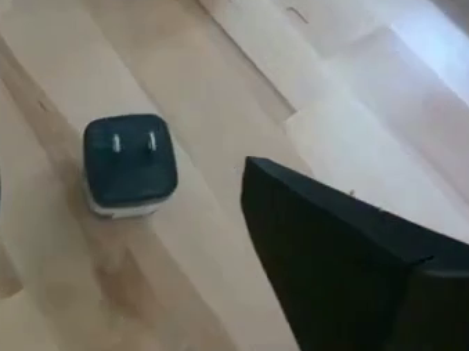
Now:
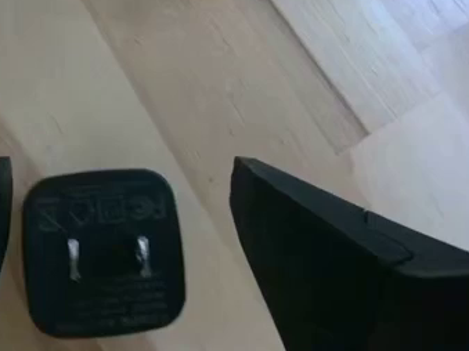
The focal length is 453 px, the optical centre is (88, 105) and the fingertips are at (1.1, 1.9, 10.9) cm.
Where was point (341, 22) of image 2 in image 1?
[273, 45]
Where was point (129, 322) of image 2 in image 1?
[147, 192]
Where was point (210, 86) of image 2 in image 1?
[192, 85]
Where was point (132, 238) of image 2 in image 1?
[147, 146]
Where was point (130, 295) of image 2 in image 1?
[147, 176]
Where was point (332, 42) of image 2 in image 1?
[268, 56]
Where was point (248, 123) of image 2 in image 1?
[217, 106]
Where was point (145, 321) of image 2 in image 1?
[156, 191]
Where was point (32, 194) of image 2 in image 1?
[88, 128]
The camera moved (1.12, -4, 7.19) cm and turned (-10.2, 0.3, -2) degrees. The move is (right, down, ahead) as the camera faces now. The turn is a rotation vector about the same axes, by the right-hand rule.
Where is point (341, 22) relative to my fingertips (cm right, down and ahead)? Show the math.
Match in image 1: (273, 45)
Lens distortion: small
Without the rotation = (273, 45) rotated by (10.2, -0.3, 2) degrees = (281, -33)
Parallax in x = 281 - 341 = -60 px
Pixels from centre = 281 - 88 = 193 px
Depth = (focal length * move right - pixels from centre * move ahead) / parallax = (453 * 1.12 - 193 * 7.19) / (-60) = (507.36 - 1387.67) / (-60) = -880.31 / (-60) = 14.7 cm
Right of the camera = (x - centre x) * depth / focal length = (341 - 88) * 14.7 / 453 = 8.2 cm
Down from the camera = (y - centre y) * depth / focal length = (22 - 105) * 14.7 / 453 = -2.7 cm
From the fingertips = (right, down, depth) - fingertips = (8.2, -2.7, 14.7) - (1.1, 1.9, 10.9) = (7.1, -4.6, 3.8) cm
Would the fingertips close on that exact spot? no
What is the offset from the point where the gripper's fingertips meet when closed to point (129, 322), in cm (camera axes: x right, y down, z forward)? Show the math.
Match in image 1: (147, 192)
Lens distortion: small
Without the rotation = (147, 192) rotated by (10.2, -0.3, 2) degrees = (142, 112)
Parallax in y = 112 - 322 = -210 px
Pixels from centre = 112 - 105 = 7 px
Depth = (focal length * move down - pixels from centre * move ahead) / parallax = (453 * (-4) - 7 * 7.19) / (-210) = (-1812 - 50.33) / (-210) = -1862.33 / (-210) = 8.9 cm
Right of the camera = (x - centre x) * depth / focal length = (129 - 88) * 8.9 / 453 = 0.8 cm
Down from the camera = (y - centre y) * depth / focal length = (322 - 105) * 8.9 / 453 = 4.3 cm
From the fingertips = (right, down, depth) - fingertips = (0.8, 4.3, 8.9) - (1.1, 1.9, 10.9) = (-0.3, 2.4, -2.0) cm
Would the fingertips close on that exact spot? maybe
